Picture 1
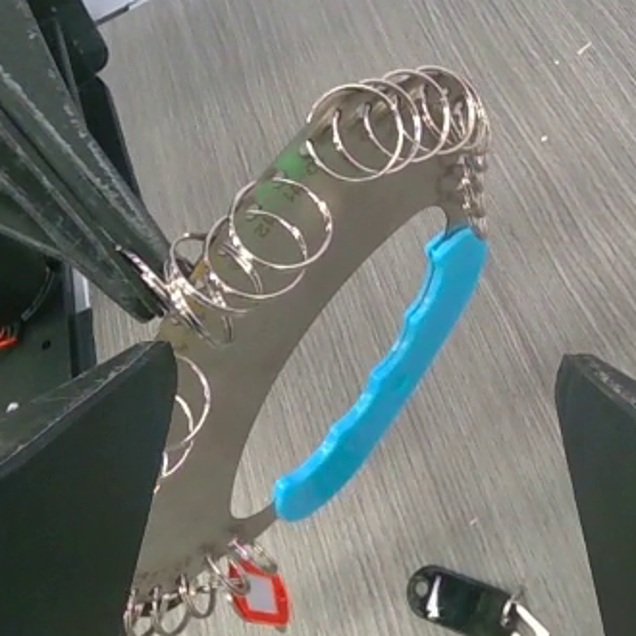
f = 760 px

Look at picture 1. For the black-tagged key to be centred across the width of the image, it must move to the left.
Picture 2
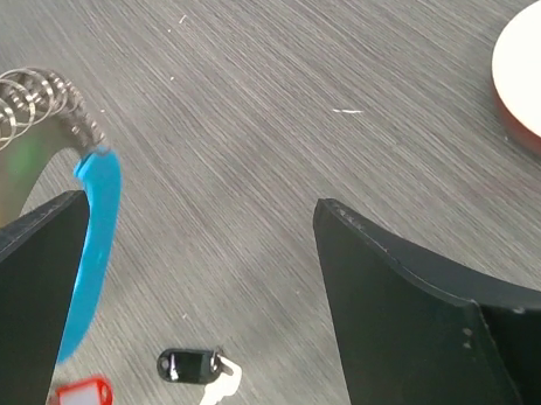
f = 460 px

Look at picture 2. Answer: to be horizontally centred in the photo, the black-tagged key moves right.
